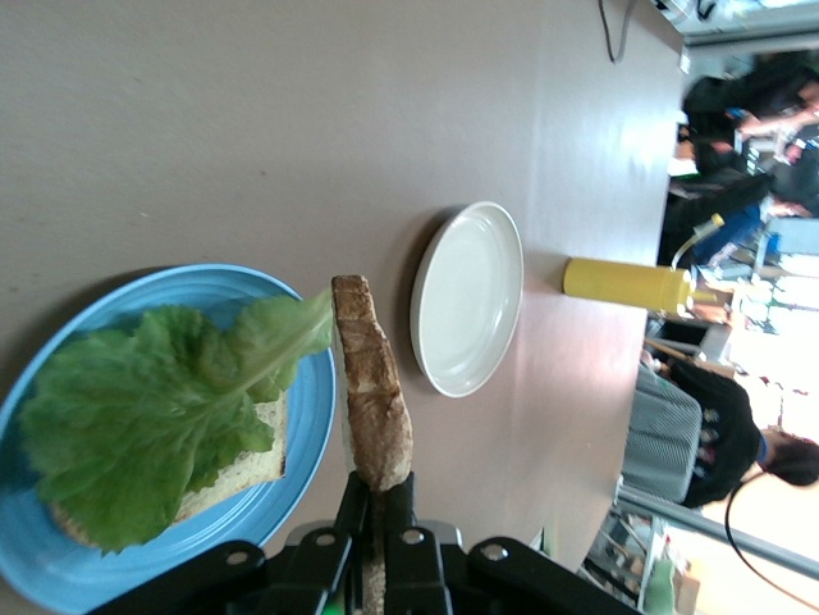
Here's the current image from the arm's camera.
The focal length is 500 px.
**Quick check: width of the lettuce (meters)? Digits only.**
0.097

